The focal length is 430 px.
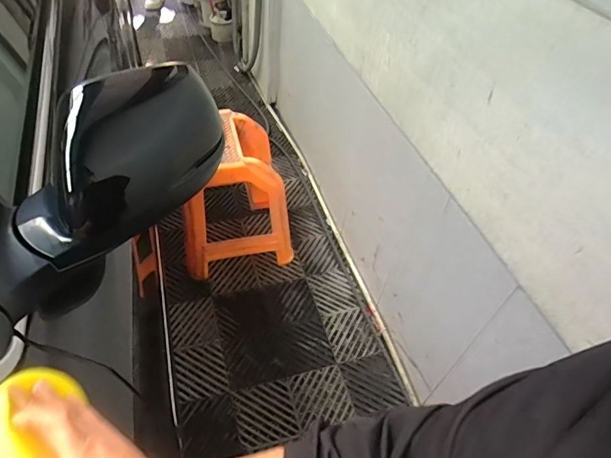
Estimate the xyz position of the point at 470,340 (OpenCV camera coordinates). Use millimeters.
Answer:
(452, 306, 1198)

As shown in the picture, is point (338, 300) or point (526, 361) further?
point (338, 300)

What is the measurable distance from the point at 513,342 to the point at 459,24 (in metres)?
0.762

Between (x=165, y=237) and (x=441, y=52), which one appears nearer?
(x=441, y=52)

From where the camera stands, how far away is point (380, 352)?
5.280ft

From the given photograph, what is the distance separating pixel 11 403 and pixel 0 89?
1.709 metres

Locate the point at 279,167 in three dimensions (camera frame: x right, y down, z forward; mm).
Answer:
(-142, -328, 2282)

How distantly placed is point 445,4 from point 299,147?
138.3 cm

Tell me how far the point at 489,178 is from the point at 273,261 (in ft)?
3.419

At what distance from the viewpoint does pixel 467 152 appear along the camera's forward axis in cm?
105.1

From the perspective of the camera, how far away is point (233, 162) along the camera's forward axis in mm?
1472

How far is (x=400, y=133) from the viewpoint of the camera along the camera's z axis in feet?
4.457

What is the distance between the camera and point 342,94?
1.714 metres

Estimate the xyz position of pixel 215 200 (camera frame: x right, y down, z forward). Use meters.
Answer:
(-0.424, -0.133, 1.993)

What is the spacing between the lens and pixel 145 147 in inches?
26.69

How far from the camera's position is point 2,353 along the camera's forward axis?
0.409 meters

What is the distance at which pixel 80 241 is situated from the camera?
47.0cm

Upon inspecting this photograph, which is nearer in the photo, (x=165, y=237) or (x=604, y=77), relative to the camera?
(x=604, y=77)

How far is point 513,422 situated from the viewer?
27.2 cm

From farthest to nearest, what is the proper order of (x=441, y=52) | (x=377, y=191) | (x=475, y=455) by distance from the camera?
(x=377, y=191)
(x=441, y=52)
(x=475, y=455)

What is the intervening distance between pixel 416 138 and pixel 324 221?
82.3 cm

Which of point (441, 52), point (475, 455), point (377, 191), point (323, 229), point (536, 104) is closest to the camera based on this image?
point (475, 455)

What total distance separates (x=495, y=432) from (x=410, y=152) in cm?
111.7
